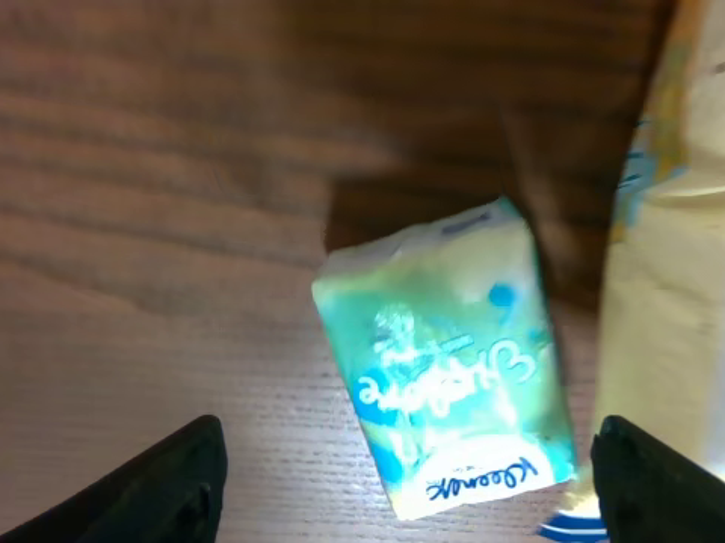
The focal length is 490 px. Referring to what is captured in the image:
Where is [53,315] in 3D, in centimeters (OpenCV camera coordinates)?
(-9.1, 1.3, 15.3)

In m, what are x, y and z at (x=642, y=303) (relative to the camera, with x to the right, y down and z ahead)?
(0.061, 0.007, 0.101)

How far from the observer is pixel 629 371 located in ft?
0.332

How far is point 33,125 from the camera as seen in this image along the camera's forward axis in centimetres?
13.6

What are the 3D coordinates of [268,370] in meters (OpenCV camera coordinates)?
(-0.028, 0.030, 0.153)

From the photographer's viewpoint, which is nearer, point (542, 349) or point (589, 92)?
point (542, 349)

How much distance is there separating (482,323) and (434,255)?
0.017 meters

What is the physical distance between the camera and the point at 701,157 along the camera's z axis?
0.095 metres

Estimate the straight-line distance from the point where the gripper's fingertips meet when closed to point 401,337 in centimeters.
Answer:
2.1

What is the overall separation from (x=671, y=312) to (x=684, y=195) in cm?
2.5

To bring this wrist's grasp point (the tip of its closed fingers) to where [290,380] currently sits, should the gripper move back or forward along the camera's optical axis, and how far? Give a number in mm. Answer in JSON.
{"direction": "forward", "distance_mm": 59}

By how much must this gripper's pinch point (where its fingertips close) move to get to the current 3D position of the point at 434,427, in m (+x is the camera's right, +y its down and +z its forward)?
(0.008, 0.000, 0.011)

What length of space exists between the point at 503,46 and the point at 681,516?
0.350ft

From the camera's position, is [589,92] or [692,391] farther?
[589,92]

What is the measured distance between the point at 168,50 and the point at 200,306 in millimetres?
69

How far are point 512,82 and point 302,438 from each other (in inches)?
4.84

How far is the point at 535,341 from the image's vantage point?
0.322ft

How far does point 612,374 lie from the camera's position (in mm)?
105

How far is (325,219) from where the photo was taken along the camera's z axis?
13.7 cm

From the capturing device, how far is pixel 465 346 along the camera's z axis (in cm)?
10.0

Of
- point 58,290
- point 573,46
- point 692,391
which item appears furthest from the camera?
point 58,290

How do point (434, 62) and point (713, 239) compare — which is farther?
point (434, 62)

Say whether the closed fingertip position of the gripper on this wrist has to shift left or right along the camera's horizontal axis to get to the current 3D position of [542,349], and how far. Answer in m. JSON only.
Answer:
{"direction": "right", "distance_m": 0.030}

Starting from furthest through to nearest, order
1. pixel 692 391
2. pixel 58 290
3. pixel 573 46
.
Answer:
pixel 58 290, pixel 573 46, pixel 692 391

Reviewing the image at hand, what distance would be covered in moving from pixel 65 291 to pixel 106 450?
0.055m

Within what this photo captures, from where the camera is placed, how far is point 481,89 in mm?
123

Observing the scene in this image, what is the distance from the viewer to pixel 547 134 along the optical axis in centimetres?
12.5
